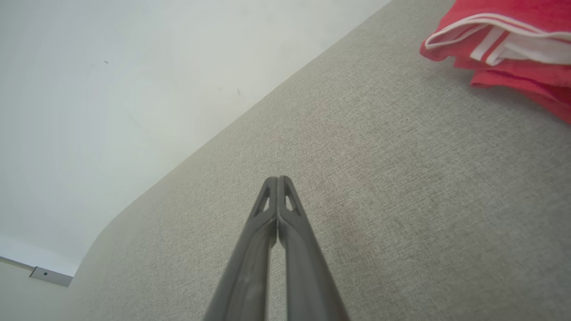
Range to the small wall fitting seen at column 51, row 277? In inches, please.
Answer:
37.4in or so.
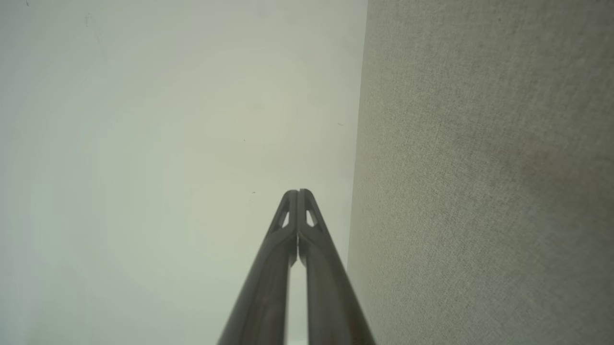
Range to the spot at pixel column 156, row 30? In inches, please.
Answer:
12.5in or so.
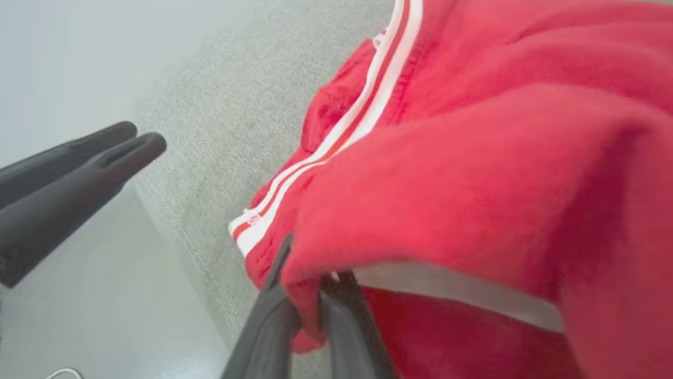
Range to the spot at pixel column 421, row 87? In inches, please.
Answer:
6.1in or so.
